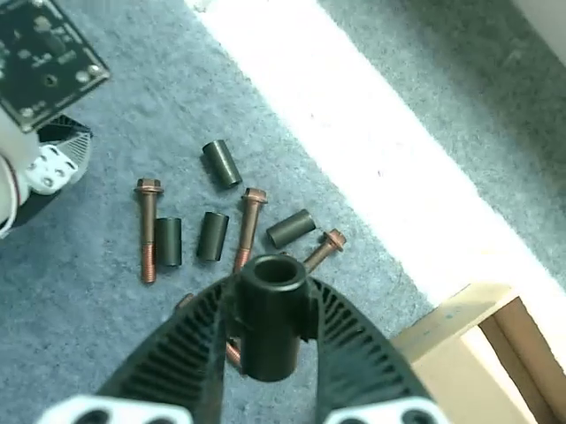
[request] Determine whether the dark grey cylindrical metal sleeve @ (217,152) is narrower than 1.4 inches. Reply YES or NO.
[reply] YES
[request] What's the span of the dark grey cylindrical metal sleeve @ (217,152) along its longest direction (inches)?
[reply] about 1.4 inches
